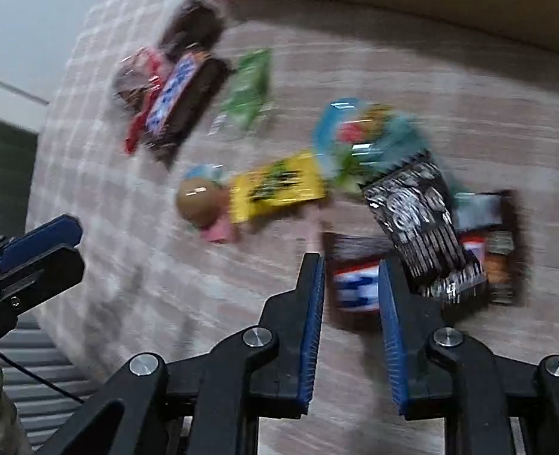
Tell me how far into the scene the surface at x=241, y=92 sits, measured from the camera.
Approx. 202 millimeters.
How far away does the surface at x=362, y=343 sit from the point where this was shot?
Approx. 156 millimeters.
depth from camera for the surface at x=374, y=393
Approx. 150 millimeters.
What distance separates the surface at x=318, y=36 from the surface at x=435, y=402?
Approx. 187 millimeters.
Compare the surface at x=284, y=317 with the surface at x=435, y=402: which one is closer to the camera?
The surface at x=435, y=402.
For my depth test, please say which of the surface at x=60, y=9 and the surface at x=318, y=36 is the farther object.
The surface at x=60, y=9.
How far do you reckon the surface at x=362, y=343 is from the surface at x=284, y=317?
Approx. 77 millimeters.
